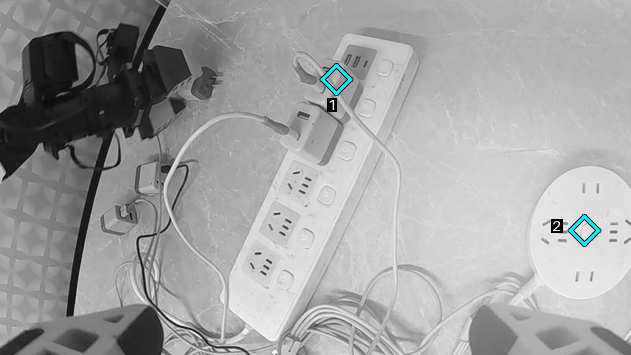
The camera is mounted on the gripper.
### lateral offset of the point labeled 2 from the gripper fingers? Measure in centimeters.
Looks like 19.8 cm to the right.

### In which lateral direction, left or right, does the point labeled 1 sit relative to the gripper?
Easy: right.

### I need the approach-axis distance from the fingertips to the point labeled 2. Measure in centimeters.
8.5 cm more.

